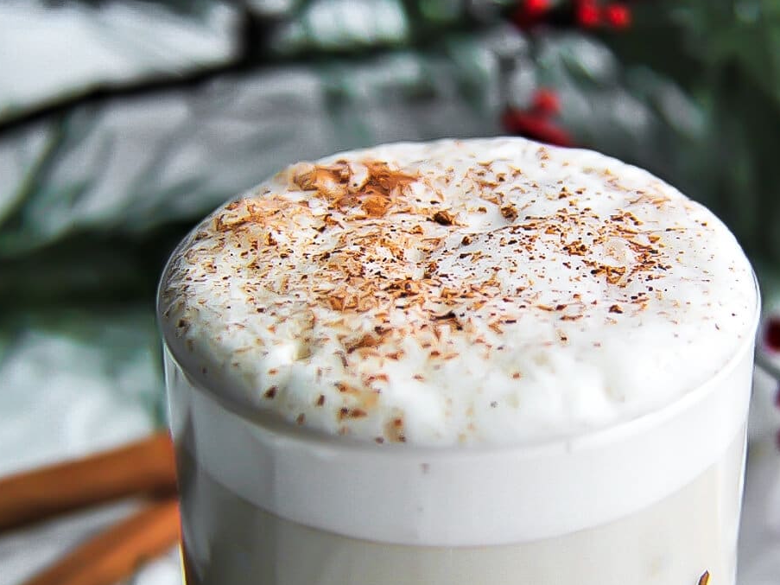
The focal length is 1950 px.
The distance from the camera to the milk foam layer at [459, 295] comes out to 24.4 centimetres.
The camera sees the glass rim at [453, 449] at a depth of 22.9 centimetres.
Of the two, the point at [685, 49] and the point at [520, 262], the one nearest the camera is the point at [520, 262].
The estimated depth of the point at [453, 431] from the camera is 22.8 centimetres.
